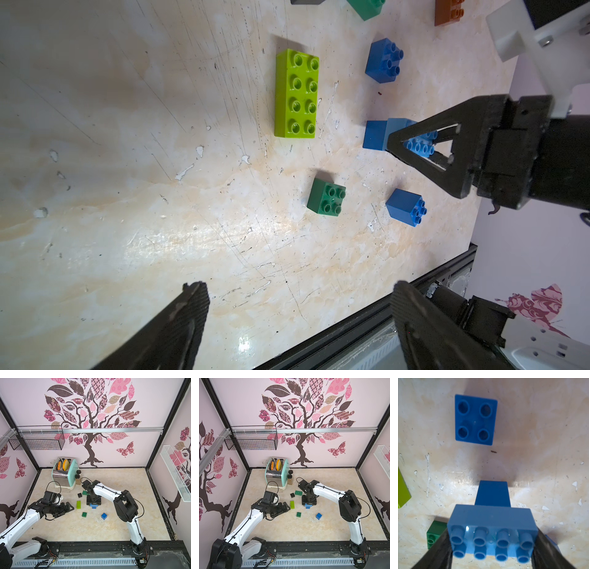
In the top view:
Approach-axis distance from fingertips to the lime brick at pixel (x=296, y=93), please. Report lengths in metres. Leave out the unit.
0.116
